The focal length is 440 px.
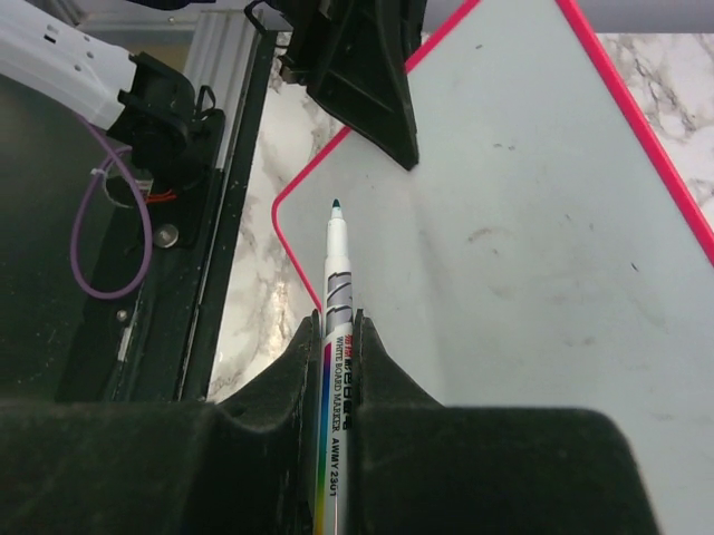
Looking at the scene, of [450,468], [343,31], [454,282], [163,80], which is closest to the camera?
[450,468]

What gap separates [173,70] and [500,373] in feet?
1.364

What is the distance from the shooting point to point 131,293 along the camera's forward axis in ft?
1.603

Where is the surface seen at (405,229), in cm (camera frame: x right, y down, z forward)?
(3.1, -2.8, 30.3)

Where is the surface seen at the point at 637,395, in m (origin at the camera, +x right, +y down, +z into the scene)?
(0.152, 0.069, 0.237)

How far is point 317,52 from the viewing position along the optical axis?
0.904 ft

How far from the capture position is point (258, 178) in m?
0.541

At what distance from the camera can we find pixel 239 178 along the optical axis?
54.9cm

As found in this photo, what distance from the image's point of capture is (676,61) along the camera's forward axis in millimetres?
570

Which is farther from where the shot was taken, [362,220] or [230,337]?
[230,337]

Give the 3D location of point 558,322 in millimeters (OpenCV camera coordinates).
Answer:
(115, 31, 254)

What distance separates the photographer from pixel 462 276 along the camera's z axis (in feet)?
0.937

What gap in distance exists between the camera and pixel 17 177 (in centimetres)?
56.0

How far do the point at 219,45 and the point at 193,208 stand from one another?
0.275m

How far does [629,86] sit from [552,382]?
48.1 cm

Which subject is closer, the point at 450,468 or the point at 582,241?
the point at 450,468

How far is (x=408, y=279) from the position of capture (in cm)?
31.5

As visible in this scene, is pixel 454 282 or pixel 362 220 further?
pixel 362 220

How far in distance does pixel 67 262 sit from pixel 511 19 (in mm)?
525

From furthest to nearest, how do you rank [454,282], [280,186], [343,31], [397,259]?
1. [280,186]
2. [397,259]
3. [454,282]
4. [343,31]

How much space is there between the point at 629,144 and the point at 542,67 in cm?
5.7

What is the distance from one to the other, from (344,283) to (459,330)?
17.5cm

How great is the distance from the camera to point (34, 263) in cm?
51.2
